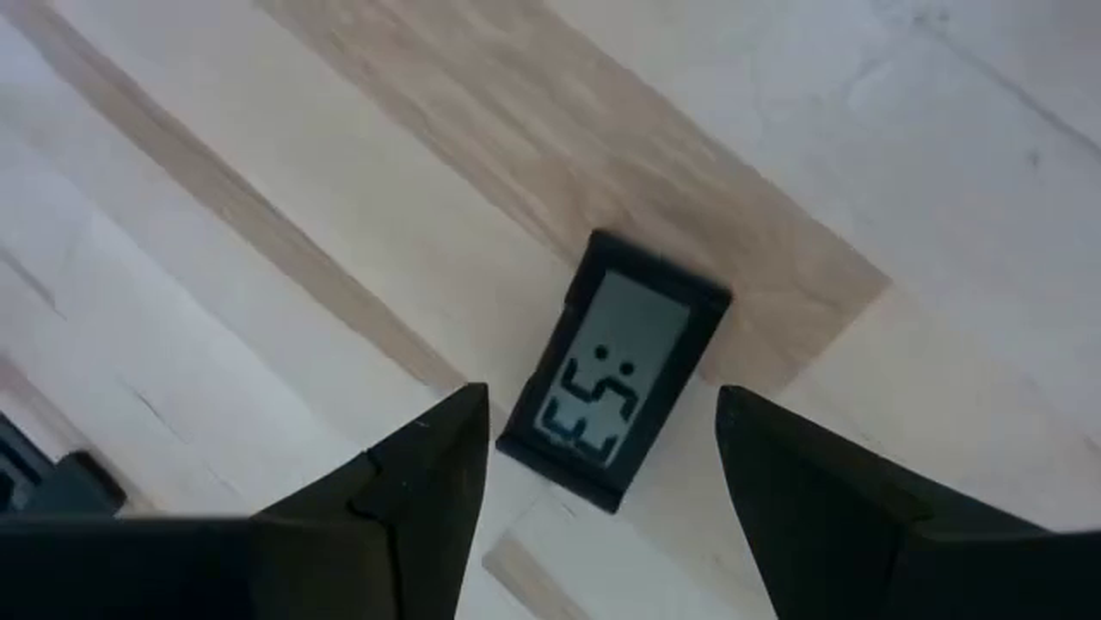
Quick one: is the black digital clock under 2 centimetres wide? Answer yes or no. No
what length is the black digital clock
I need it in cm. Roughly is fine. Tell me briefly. 6 centimetres end to end.
